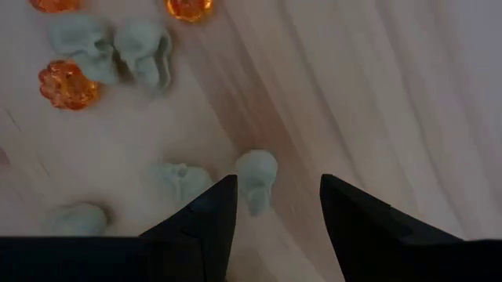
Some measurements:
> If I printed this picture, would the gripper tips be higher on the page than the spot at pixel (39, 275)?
yes
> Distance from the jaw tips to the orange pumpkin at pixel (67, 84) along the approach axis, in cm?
2.7 cm
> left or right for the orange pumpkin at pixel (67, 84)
left
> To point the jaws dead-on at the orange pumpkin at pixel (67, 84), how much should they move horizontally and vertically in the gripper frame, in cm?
left by 9.9 cm and up by 3.9 cm
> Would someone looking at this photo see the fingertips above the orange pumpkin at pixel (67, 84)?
no
